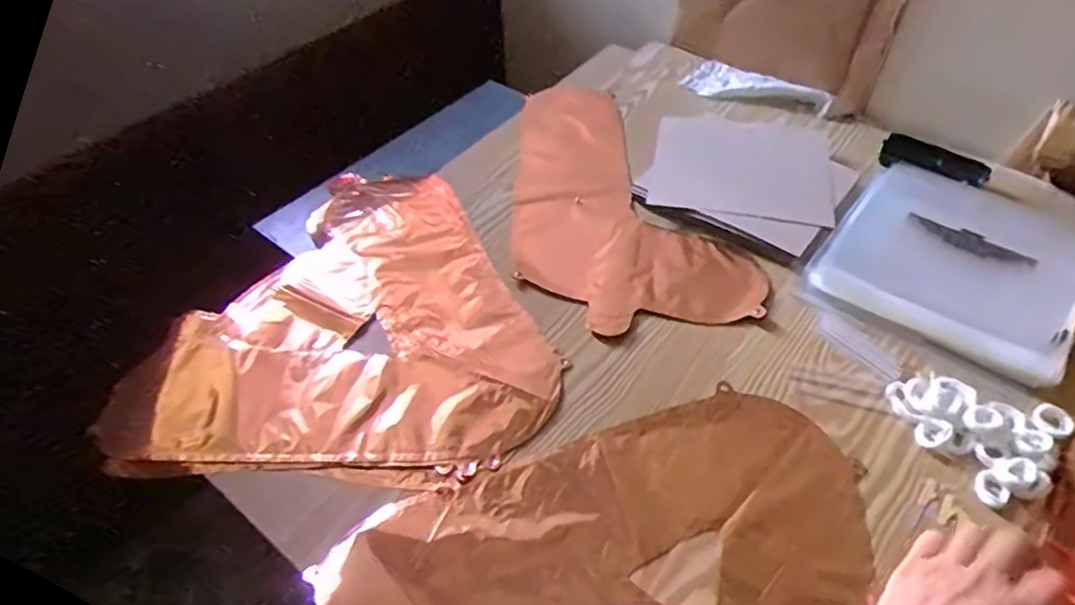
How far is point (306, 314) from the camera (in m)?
0.636
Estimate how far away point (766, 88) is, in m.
0.852
